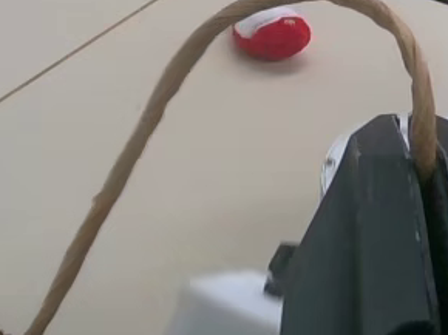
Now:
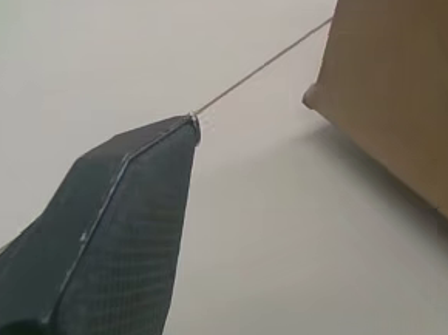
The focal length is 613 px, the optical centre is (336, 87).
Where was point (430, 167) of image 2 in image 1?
hidden
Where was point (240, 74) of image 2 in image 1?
out of view
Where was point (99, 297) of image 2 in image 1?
on the gripper
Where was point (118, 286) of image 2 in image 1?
on the gripper
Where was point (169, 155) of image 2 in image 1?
on the gripper
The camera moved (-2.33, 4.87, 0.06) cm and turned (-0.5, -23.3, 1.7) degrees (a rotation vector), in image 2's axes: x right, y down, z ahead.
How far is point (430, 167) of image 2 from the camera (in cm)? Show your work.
In image 1: hidden, so can't triangulate
Depth by eye ≈ 26.9 cm
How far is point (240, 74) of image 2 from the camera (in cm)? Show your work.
In image 1: out of view, so can't triangulate
Depth by eye ≈ 42.4 cm
